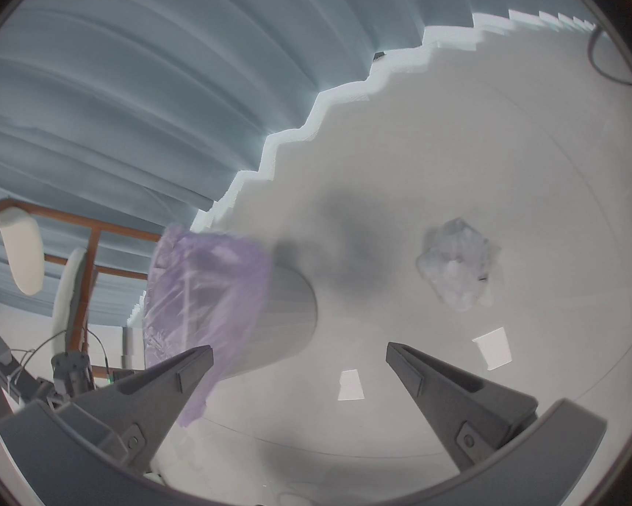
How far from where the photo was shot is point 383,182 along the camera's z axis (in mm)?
326

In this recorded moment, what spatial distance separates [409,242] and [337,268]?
12.9 centimetres

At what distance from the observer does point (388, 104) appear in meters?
0.35

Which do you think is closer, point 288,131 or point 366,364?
point 366,364

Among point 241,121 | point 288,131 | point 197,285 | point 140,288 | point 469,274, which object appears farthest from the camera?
point 140,288

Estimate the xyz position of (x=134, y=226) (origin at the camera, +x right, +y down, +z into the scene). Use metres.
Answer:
(-0.751, -0.113, 0.578)

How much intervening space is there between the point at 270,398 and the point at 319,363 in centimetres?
16.6

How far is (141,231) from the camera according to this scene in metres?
0.44

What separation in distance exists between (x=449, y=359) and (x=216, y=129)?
0.66 meters

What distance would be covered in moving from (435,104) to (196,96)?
55.8 cm

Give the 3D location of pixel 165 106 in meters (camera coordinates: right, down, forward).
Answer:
(-0.332, -0.333, 0.281)

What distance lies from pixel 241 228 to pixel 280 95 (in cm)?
38.1

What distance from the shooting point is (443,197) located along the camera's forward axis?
0.26 meters

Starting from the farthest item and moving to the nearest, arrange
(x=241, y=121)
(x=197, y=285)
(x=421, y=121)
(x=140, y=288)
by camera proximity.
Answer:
(x=140, y=288), (x=241, y=121), (x=421, y=121), (x=197, y=285)

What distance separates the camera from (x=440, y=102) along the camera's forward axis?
28.4 centimetres

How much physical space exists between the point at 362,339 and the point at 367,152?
1.148ft

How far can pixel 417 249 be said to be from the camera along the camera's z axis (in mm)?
270

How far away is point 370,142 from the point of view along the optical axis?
35.8 centimetres

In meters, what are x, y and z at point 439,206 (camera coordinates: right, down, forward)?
(0.193, -0.071, 0.263)

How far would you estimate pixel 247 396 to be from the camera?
0.39 meters

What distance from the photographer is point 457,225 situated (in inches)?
6.79

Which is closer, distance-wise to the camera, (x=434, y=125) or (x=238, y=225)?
(x=434, y=125)

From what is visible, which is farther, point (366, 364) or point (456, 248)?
point (366, 364)
